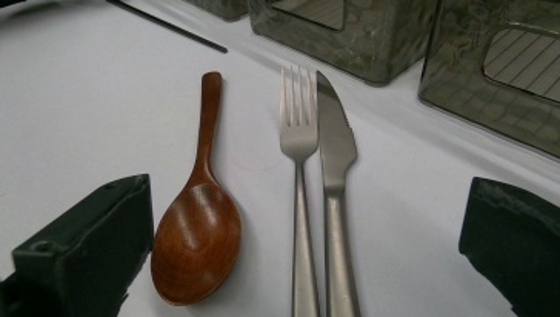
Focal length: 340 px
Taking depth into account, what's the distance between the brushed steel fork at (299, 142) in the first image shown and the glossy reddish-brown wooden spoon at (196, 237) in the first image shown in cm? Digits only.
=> 8.5
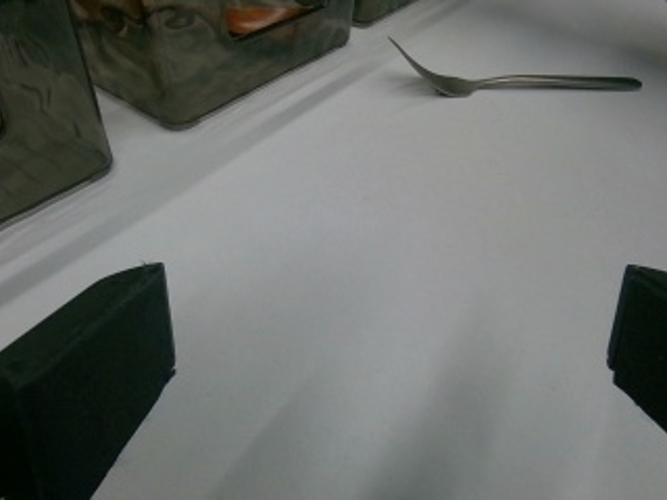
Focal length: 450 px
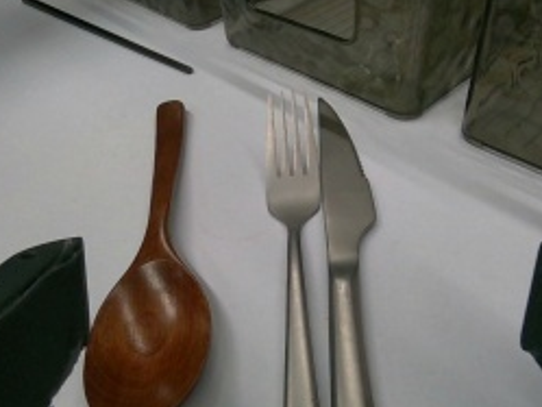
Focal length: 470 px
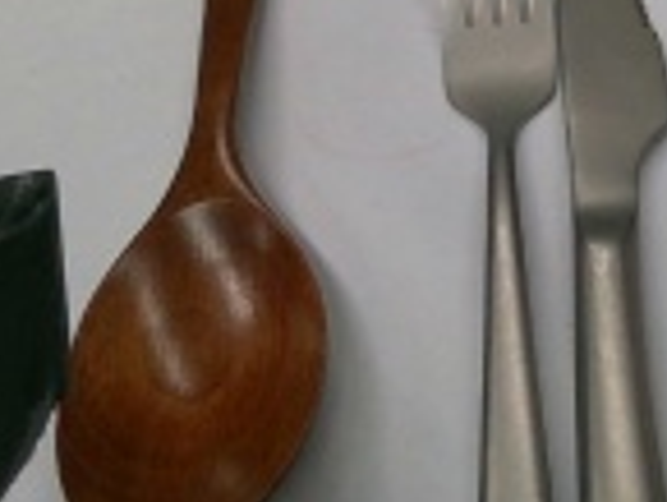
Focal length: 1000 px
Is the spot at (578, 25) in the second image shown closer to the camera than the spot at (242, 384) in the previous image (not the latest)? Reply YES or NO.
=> NO
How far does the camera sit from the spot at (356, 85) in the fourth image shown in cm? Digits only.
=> 20.6
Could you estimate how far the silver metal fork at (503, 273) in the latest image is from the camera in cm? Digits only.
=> 16.9
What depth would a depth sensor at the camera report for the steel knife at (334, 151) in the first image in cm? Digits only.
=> 19.5
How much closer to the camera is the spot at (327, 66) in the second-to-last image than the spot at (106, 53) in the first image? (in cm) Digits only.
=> 6.5
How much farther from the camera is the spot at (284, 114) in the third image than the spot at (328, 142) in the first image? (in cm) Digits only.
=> 5.1
